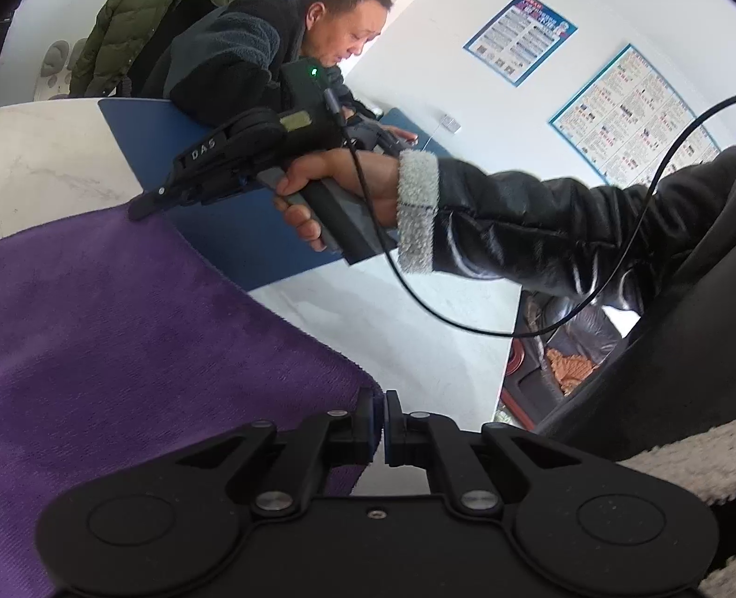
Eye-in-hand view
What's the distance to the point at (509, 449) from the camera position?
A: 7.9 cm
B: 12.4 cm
A: 7.9 cm
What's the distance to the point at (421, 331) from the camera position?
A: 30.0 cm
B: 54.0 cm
B: 54.0 cm
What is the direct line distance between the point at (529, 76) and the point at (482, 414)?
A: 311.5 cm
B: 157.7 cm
A: 311.5 cm
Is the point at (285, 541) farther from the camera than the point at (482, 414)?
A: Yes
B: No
B: No
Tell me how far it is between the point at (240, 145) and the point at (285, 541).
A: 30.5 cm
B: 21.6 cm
A: 30.5 cm
